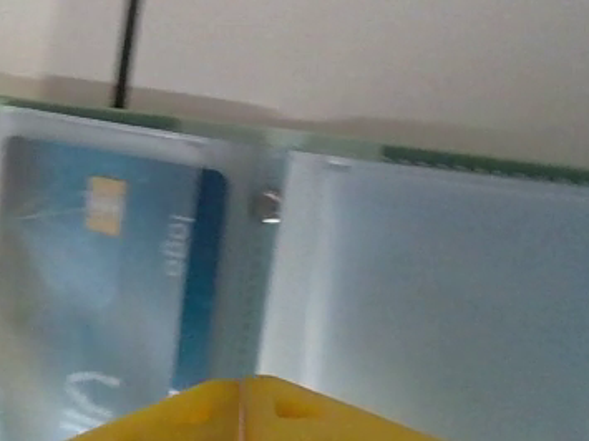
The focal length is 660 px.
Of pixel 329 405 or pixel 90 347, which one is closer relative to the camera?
pixel 329 405

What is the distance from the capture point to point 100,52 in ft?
0.458

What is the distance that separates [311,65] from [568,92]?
4.4 centimetres

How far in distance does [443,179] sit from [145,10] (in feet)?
0.240

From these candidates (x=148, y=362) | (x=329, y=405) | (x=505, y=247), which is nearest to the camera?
(x=329, y=405)

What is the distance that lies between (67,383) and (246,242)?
51 mm

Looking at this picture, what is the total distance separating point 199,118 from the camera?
0.132m

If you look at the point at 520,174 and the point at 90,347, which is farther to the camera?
the point at 90,347

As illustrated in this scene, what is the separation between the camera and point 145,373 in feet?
0.414

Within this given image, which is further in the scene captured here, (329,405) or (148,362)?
(148,362)

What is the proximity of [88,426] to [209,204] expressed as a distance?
0.053 metres

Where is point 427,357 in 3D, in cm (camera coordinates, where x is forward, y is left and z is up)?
(10.8, -2.1, -2.1)

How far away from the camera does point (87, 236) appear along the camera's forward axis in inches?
5.14

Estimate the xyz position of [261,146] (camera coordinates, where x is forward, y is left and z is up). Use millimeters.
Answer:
(122, 6, 14)

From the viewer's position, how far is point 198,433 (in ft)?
0.245

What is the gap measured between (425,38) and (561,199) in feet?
0.119

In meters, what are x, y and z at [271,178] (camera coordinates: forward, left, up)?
(0.117, 0.004, 0.008)

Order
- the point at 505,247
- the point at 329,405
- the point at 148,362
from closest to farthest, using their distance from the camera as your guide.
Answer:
1. the point at 329,405
2. the point at 505,247
3. the point at 148,362

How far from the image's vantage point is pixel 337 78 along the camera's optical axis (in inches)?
4.79

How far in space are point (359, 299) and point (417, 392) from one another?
0.055 ft

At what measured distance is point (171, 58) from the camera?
0.438ft

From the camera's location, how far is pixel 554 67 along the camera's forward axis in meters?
0.109

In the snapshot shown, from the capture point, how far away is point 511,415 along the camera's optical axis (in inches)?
4.09
